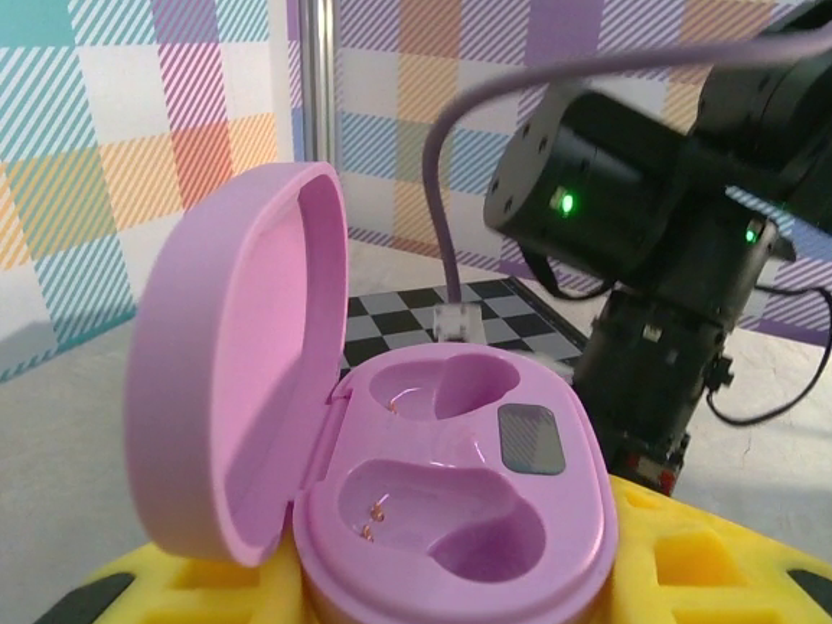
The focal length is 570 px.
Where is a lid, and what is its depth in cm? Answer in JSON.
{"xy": [232, 250], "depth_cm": 5.3}
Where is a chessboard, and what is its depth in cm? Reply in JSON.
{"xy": [385, 322], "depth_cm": 52.7}
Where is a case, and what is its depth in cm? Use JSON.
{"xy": [437, 480], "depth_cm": 7.3}
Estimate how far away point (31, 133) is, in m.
0.48
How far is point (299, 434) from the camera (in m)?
0.08
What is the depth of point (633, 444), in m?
0.22
